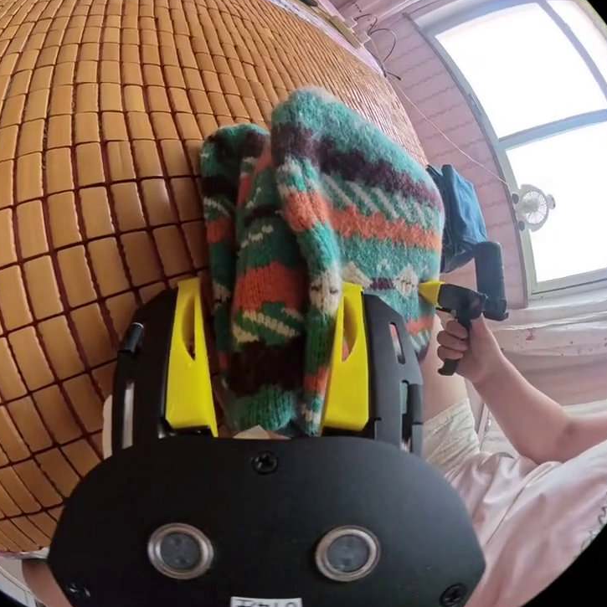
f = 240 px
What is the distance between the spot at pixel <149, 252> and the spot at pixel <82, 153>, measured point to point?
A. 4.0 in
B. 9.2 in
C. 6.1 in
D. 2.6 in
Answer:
A. 4.0 in
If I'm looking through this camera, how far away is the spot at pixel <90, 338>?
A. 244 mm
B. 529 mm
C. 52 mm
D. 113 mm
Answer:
D. 113 mm
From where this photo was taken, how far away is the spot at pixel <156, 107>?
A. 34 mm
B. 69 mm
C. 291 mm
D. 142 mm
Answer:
D. 142 mm
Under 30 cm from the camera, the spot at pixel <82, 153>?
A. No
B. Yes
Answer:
B. Yes
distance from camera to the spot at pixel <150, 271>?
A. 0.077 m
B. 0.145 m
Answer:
B. 0.145 m
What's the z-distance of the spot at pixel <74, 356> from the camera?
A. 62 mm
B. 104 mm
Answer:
B. 104 mm
